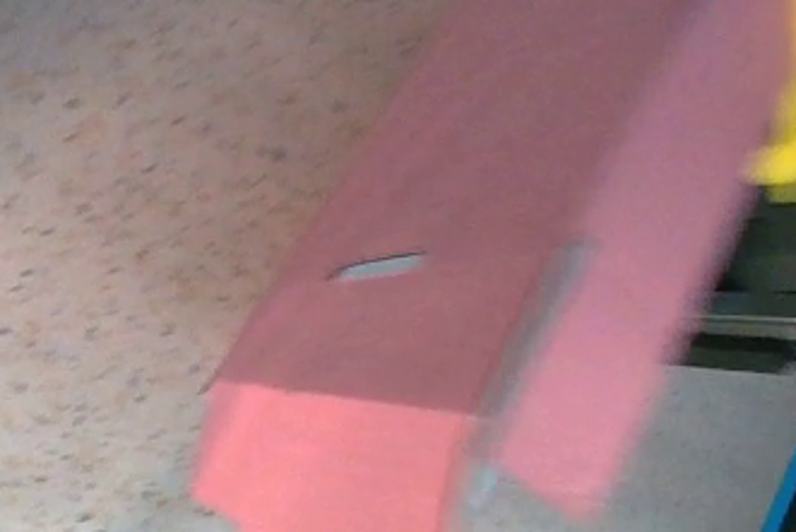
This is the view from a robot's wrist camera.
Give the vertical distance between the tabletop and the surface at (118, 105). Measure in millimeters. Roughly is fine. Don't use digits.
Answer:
Zero millimetres.
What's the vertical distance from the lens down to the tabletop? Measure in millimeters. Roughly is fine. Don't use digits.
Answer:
Two hundred nineteen millimetres.
